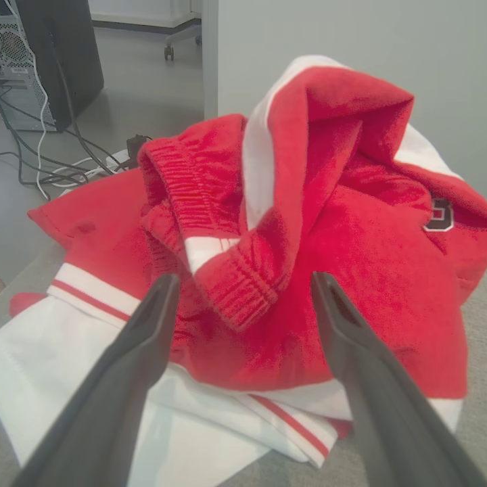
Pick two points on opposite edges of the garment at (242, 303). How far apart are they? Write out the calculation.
Real size: about 16.1 cm
Endpoints: (150, 142), (328, 454)
Size in pixels = sqrt((328 - 150)^2 + (454 - 142)^2) = 359 px
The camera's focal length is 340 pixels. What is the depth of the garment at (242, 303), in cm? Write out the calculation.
Distance = focal length * real size / size in pixels = 340 * 16.1 / 359 = 15.2 cm
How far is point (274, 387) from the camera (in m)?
0.132
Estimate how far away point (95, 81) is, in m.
1.411
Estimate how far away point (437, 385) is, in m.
0.124
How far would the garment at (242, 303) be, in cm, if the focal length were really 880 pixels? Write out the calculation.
Distance = focal length * real size / size in pixels = 880 * 16.1 / 359 = 39.5 cm
